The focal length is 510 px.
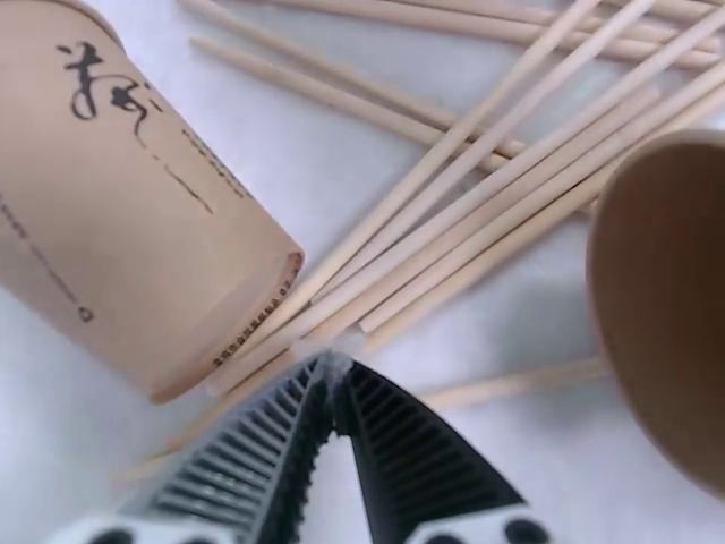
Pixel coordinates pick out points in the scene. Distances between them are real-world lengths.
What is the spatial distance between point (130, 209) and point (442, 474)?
0.080m

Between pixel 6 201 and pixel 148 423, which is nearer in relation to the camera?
pixel 6 201

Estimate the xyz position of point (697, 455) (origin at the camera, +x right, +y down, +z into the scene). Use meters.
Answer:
(0.070, 0.038, 0.107)

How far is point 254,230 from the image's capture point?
0.117 m

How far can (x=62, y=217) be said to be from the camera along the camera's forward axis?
103mm

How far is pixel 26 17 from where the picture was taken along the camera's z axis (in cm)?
11.1

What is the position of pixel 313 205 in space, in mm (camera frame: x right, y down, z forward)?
(-16, -21, 161)

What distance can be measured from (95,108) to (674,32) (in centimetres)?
16.2

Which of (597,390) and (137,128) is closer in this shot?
(137,128)

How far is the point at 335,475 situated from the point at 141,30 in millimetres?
165

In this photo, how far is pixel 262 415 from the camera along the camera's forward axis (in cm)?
10.4

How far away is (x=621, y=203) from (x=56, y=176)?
0.120 meters

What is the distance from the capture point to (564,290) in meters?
0.146

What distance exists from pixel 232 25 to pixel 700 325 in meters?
0.169

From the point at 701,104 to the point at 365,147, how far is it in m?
0.097

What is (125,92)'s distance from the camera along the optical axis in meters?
0.116

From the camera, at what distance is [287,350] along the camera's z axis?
14.7cm

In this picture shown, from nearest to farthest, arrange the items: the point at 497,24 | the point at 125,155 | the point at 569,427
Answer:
the point at 125,155 < the point at 569,427 < the point at 497,24

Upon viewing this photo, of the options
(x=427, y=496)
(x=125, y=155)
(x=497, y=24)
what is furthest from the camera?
(x=497, y=24)

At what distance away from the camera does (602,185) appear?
0.142m

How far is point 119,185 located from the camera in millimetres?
106

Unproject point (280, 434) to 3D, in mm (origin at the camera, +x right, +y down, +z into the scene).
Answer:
(-16, 32, 100)

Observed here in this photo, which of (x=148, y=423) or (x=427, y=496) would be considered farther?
(x=148, y=423)
